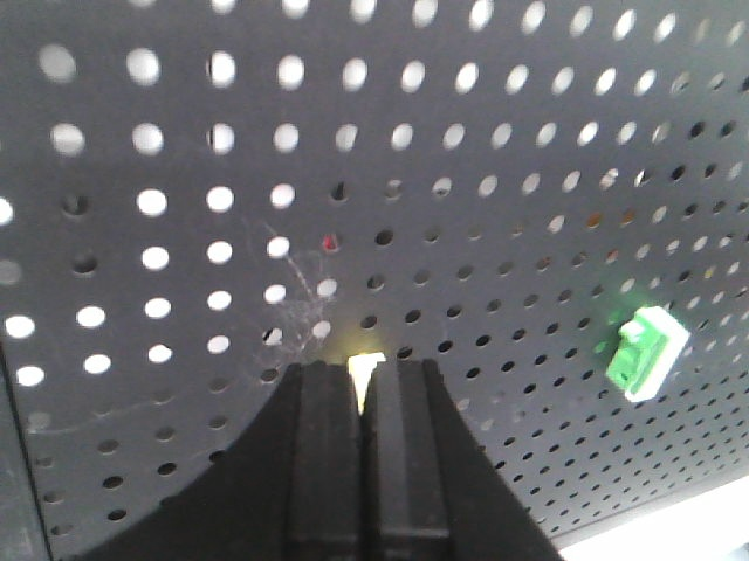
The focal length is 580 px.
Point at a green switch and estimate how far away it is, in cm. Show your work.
Position in the image: (643, 353)
Edges: (621, 389), (667, 312)
Span in the image = √((667 − 621)² + (389 − 312)²) = 90 px
True span ≈ 3.9 cm
Distance = focal length × true span / span in the image = 580 × 3.9 / 90 = 25.1 cm
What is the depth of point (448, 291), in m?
0.20
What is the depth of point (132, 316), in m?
0.15
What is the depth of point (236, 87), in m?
0.14
